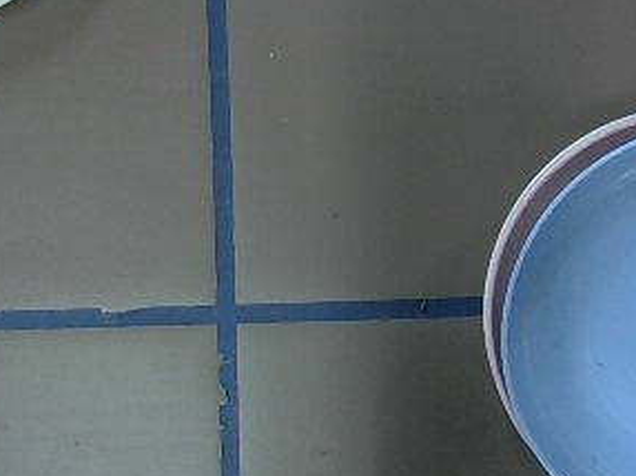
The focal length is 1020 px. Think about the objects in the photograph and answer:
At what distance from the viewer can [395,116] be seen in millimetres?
533

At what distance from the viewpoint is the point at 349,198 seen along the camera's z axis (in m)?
0.533

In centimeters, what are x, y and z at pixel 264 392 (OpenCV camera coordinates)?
(-2.8, 8.1, 53.2)

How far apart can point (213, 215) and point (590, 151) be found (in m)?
0.192

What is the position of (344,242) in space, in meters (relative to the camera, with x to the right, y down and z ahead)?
(0.014, 0.002, 0.532)

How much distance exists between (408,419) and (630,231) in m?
0.148

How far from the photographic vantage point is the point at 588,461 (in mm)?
475

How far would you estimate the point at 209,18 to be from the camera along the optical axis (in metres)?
0.536

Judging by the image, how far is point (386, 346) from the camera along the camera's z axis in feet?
1.741

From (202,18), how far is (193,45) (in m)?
0.014

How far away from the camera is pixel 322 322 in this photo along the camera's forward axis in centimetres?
53.2

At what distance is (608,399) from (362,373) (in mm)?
125

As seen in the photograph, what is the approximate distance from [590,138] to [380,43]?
11.7cm

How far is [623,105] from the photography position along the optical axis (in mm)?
529

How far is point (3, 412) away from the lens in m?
0.534

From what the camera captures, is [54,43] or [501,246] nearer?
[501,246]

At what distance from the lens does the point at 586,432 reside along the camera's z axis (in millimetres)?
477

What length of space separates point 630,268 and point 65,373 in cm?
28.9

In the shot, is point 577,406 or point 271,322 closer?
point 577,406

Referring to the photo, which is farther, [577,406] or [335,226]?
[335,226]

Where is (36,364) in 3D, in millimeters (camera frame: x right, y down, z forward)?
(-147, 66, 534)
